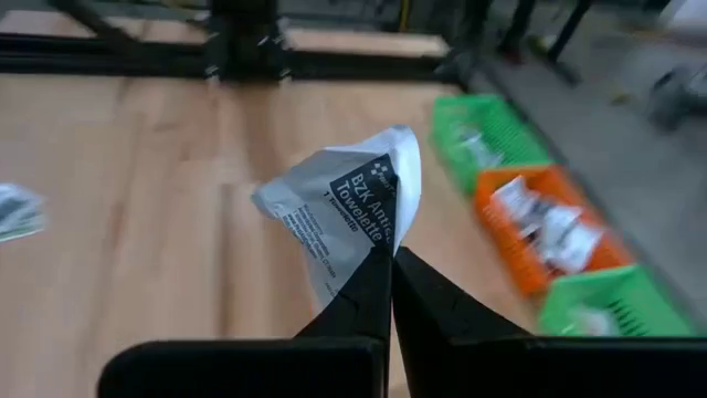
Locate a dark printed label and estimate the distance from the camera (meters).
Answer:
(348, 216), 0.114 meters

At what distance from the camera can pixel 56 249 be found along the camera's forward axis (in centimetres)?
32.4

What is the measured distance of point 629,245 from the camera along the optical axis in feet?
5.592

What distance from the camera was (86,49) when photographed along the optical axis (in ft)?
1.661

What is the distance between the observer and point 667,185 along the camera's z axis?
210.5 centimetres

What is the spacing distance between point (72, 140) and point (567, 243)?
56.7 centimetres

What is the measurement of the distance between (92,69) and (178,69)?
0.364ft

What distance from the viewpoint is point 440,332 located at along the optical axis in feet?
0.197

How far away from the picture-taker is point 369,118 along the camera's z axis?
0.550 m

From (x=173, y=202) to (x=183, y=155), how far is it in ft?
0.249

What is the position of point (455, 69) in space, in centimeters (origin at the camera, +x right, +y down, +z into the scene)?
(18.1, -24.6, 67.8)

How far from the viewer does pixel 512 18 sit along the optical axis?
10.229ft

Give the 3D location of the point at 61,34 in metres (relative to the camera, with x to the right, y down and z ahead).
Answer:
(-0.434, -0.238, 0.514)

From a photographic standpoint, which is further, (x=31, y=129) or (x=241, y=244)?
(x=31, y=129)

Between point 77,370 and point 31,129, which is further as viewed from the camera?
point 31,129

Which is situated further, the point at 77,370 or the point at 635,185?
the point at 635,185

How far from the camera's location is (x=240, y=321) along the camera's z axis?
0.313 meters

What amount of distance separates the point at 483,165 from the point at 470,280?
18.9 cm
